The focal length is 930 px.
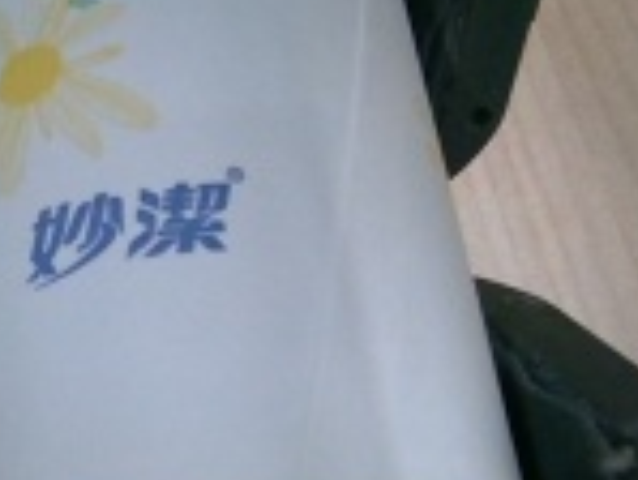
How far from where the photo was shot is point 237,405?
61 millimetres

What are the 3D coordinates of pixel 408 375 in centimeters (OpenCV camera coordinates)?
(0.6, 1.0, 6.9)

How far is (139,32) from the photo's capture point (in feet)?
0.234

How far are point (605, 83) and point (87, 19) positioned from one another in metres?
0.153

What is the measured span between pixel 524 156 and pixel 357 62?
0.125m

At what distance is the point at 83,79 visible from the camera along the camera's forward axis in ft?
0.230

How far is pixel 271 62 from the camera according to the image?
73 millimetres

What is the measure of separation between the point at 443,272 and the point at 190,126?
0.076 ft

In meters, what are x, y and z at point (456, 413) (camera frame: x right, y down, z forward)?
(0.010, 0.013, 0.072)

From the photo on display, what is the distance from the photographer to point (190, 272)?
0.064 m

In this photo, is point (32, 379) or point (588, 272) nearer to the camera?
point (32, 379)

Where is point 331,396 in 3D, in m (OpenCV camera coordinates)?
(0.001, 0.011, 0.064)

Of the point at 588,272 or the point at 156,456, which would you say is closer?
the point at 156,456

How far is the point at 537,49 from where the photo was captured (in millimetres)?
209

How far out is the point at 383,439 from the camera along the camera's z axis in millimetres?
65

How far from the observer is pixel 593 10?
21.4 cm

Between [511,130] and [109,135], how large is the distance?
0.143 m

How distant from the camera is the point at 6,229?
2.62 inches

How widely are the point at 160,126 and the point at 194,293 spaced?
0.013 meters
